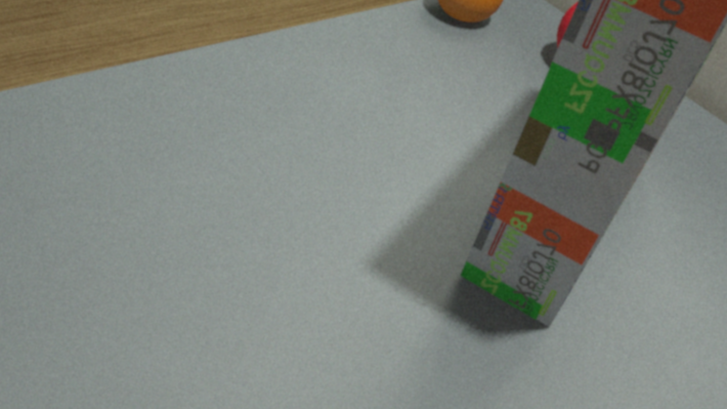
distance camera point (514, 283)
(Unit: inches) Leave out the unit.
18.0

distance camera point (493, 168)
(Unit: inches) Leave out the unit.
22.2

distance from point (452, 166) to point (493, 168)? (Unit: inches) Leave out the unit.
1.2

